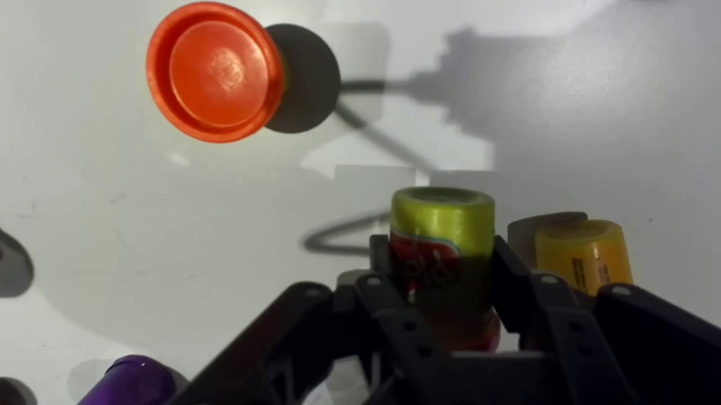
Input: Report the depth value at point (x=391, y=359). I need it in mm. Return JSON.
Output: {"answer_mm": 89}
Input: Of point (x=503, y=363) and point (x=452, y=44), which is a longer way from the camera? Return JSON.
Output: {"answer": "point (x=452, y=44)"}
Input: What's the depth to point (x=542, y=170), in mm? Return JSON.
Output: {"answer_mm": 212}
